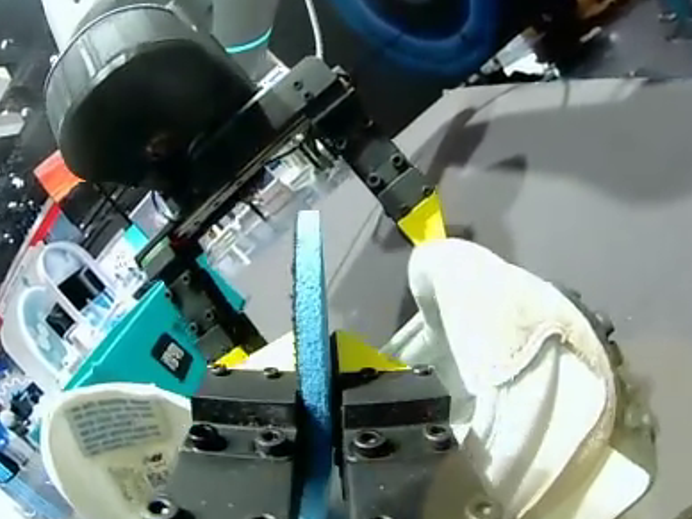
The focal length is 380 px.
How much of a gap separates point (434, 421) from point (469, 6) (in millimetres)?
2415

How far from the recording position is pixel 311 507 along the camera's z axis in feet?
0.281

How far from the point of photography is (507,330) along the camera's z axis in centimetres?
8.2

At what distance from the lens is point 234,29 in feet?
0.854

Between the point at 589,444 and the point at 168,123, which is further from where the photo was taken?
the point at 168,123

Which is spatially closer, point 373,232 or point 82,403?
point 82,403

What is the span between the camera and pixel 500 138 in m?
0.418

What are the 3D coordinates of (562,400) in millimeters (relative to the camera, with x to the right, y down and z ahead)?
(52, 37, 77)

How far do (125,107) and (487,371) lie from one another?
126mm

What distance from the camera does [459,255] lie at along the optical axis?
95 mm

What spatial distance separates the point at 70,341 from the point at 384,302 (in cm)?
583.0

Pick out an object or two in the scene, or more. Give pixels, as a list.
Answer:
- insole [309, 279]

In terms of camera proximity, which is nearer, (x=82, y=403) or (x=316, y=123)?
(x=82, y=403)

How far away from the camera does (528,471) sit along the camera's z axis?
0.075 m

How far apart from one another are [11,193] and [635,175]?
7495mm

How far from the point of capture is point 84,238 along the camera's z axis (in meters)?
5.061

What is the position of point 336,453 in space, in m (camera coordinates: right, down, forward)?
(-0.002, 0.054, 0.094)

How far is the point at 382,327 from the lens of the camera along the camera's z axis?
0.323 meters
